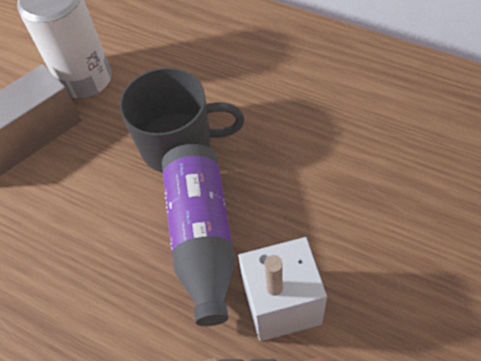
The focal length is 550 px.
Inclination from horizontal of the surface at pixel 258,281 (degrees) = 0
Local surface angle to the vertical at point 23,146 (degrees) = 0
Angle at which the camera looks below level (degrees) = 57
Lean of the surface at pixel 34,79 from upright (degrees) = 90
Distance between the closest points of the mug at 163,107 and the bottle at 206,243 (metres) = 0.005
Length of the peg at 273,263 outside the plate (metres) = 0.051
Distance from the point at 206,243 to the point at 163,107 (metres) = 0.206
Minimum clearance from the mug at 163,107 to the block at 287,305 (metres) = 0.148
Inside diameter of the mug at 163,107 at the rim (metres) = 0.083
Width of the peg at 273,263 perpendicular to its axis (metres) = 0.014
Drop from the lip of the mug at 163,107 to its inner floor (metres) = 0.067
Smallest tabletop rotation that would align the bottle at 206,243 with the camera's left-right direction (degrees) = 81
